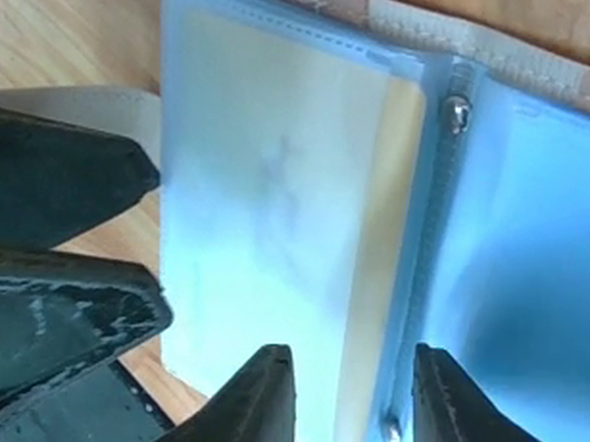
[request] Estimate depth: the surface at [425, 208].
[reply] 14.8 centimetres
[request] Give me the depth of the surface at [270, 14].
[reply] 15.7 centimetres
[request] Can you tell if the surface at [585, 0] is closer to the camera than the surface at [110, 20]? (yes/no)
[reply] yes
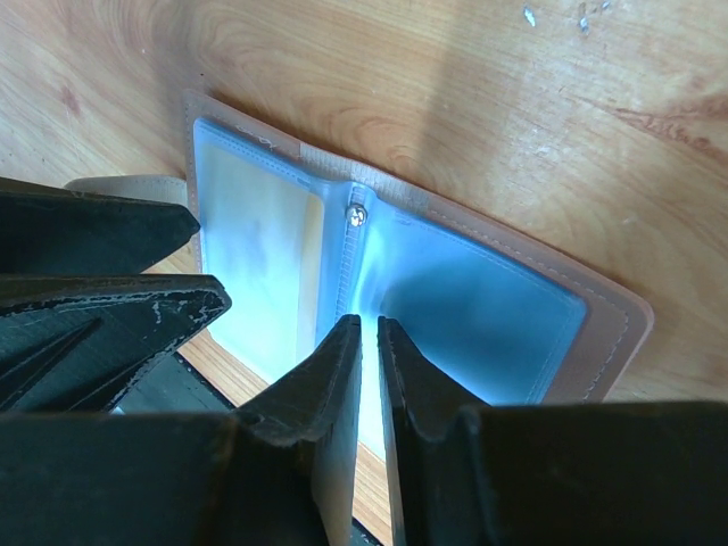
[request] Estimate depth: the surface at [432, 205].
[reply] 12.7 centimetres
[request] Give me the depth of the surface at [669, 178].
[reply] 9.1 centimetres
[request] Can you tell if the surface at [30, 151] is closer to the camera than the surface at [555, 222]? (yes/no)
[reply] no
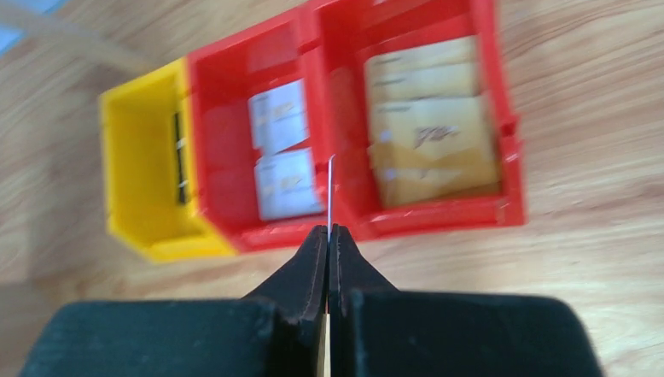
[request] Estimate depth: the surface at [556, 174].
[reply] 26.2 centimetres
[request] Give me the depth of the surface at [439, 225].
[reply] 26.0 centimetres
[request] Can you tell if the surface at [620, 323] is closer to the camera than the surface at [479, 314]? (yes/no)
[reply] no
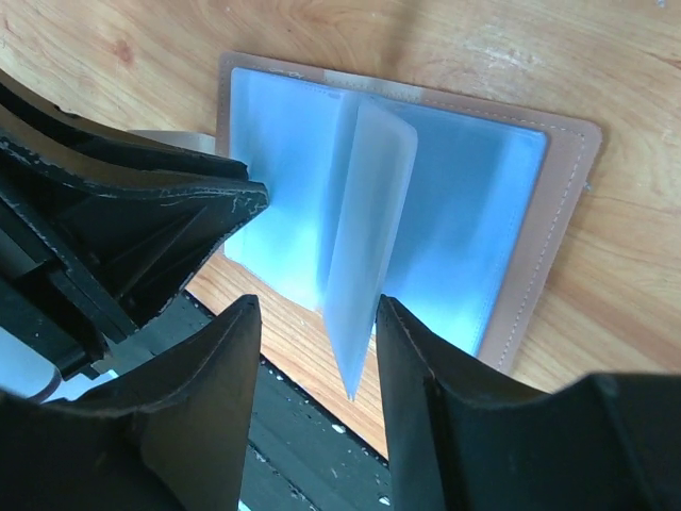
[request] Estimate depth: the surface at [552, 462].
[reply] 4.4 centimetres
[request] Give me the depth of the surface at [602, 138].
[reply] 14.3 centimetres
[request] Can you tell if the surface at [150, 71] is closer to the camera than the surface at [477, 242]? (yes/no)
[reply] no
